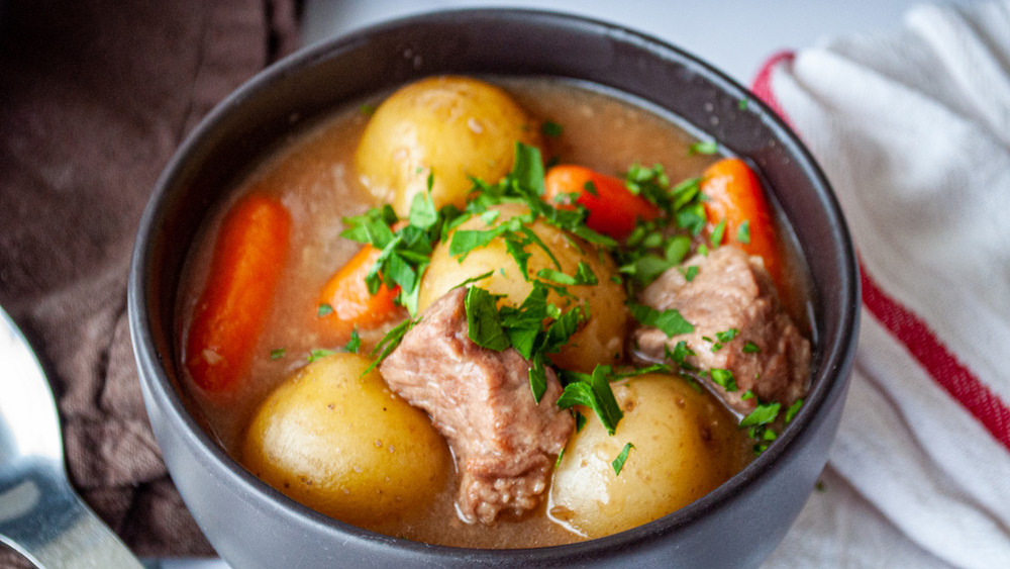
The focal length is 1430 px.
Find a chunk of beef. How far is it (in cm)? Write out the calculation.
Position in the image: (480, 409)
Opposite edges: (421, 316), (536, 504)
Apparent size = √((536 - 421)² + (504 - 316)²) = 220 px
Actual size ≈ 4.3 cm
Depth = focal length · actual size / apparent size = 1430 · 4.3 / 220 = 27.9 cm
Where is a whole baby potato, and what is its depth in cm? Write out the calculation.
Position in the image: (345, 443)
Opposite edges: (257, 412), (444, 477)
Apparent size = √((444 - 257)² + (477 - 412)²) = 198 px
Actual size ≈ 3.9 cm
Depth = focal length · actual size / apparent size = 1430 · 3.9 / 198 = 28.2 cm
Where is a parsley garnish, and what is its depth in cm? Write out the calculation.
Position in the image: (592, 395)
Opposite edges: (562, 371), (620, 418)
Apparent size = √((620 - 562)² + (418 - 371)²) = 75 px
Actual size ≈ 1.5 cm
Depth = focal length · actual size / apparent size = 1430 · 1.5 / 75 = 28.6 cm
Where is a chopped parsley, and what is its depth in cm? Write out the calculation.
Position in the image: (661, 319)
Opposite edges: (628, 308), (693, 330)
Apparent size = √((693 - 628)² + (330 - 308)²) = 69 px
Actual size ≈ 1.4 cm
Depth = focal length · actual size / apparent size = 1430 · 1.4 / 69 = 29.0 cm
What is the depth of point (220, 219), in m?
0.33
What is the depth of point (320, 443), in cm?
28.1
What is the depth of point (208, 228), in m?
0.33
